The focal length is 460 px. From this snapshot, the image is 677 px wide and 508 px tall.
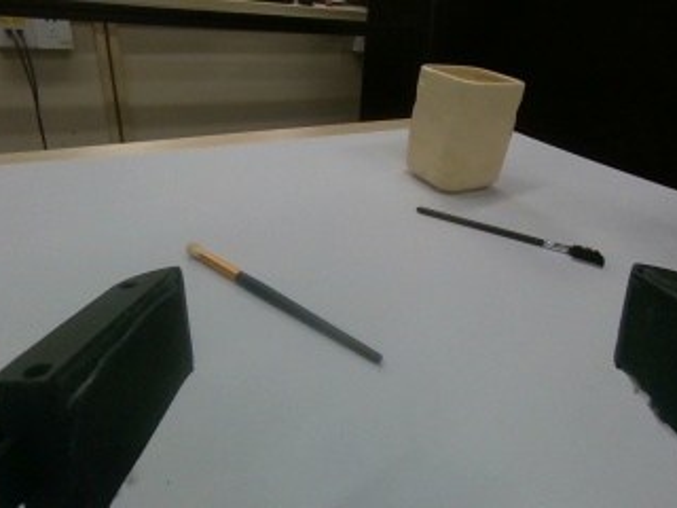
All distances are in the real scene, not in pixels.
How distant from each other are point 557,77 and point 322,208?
99.5cm

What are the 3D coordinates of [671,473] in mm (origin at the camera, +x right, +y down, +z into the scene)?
(153, 100, 202)

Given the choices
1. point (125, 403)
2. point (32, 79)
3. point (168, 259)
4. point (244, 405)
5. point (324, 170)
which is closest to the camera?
point (125, 403)

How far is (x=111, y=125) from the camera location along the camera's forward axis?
144.1 cm

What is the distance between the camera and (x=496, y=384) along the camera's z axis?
24.0 cm

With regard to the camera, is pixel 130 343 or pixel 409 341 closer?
pixel 130 343

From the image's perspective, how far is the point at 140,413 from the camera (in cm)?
7.4

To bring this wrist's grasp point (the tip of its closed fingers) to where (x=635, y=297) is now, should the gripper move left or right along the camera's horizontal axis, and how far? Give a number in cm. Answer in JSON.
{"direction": "right", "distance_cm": 4.0}

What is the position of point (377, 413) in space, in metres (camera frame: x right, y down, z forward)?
(0.019, 0.076, 0.217)

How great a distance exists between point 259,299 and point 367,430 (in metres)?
0.111

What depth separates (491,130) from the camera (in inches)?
16.99

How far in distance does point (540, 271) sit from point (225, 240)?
0.785 ft

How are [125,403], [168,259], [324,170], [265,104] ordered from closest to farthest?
[125,403] → [168,259] → [324,170] → [265,104]

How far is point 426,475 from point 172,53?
1.555m

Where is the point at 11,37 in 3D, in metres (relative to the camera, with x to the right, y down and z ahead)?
(-0.824, -0.548, 1.187)

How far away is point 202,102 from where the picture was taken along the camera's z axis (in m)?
1.581

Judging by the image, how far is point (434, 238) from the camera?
0.377 meters

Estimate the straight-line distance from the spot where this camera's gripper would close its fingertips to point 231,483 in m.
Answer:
0.121

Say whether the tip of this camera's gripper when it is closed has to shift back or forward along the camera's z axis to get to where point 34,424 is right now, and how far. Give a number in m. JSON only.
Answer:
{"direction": "back", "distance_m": 0.055}

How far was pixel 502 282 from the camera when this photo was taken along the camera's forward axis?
32.7 centimetres

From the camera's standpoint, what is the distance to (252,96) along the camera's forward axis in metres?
1.681

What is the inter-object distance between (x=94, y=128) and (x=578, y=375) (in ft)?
4.984

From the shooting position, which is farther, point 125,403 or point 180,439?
point 180,439

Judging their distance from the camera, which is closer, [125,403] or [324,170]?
[125,403]

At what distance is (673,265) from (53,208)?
503mm

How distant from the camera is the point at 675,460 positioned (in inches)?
8.20

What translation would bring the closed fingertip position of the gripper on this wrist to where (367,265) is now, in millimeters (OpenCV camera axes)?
(6, 1, 217)
